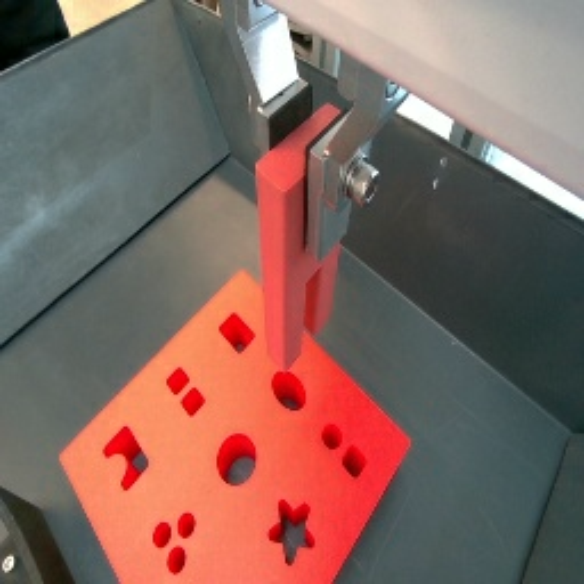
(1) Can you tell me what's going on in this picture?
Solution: A metal gripper is holding a red forked piece above a flat red board with variously shaped holes, inside a dark grey bin.
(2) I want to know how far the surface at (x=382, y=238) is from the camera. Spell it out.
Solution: forty-three centimetres
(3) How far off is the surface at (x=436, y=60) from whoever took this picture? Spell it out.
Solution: seven centimetres
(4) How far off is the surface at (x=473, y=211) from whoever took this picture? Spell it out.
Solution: thirty-three centimetres
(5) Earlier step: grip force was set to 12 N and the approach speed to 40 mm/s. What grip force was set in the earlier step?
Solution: 12 N
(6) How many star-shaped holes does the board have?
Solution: There is one star-shaped hole.
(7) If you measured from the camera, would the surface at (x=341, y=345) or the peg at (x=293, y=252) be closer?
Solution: the peg at (x=293, y=252)
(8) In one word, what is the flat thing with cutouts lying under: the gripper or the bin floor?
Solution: Gripper
